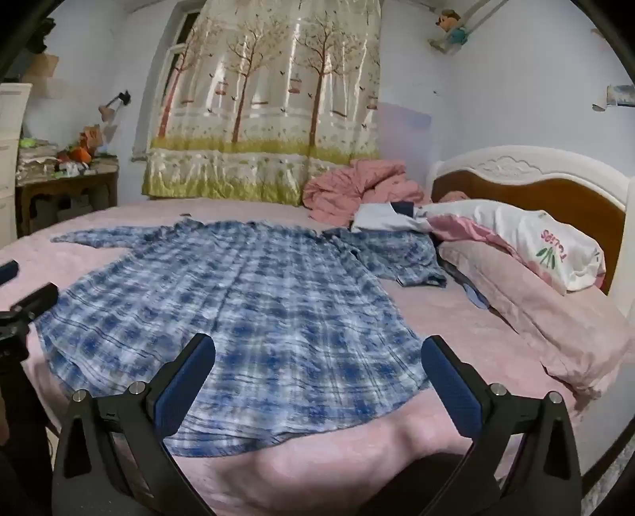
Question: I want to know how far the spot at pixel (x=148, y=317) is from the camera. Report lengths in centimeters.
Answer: 27.4 cm

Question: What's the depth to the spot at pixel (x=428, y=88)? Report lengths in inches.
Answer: 51.7 in

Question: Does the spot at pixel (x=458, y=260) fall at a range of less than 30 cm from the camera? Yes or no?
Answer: no

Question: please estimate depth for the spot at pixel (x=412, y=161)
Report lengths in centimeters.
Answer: 149.8 cm

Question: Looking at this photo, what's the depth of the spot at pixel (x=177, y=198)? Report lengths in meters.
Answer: 1.418 m

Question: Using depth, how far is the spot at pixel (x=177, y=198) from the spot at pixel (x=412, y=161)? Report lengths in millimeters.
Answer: 1630 mm

